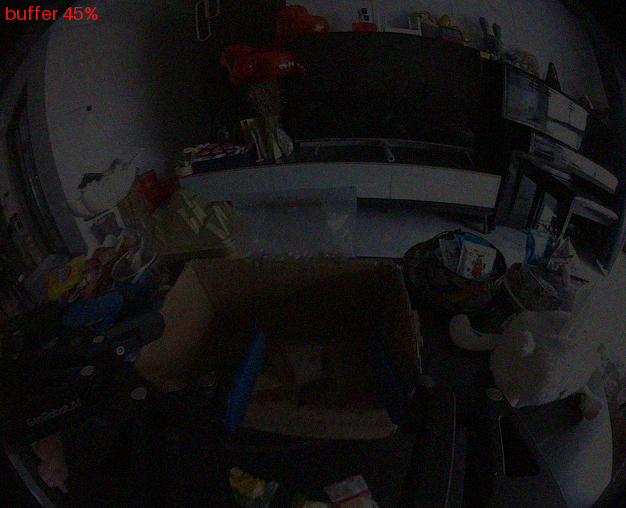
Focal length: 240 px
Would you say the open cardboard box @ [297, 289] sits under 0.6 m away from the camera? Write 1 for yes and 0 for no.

1

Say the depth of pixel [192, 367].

0.247 m

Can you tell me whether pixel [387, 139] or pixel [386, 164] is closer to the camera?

Pixel [386, 164]

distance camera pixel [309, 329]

0.321 m

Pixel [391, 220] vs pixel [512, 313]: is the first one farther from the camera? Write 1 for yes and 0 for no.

1

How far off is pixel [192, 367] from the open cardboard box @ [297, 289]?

0.162 m

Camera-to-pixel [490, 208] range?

1.124 m

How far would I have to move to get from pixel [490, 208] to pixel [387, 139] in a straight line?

0.752 m

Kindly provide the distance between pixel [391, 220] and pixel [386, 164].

0.364 m

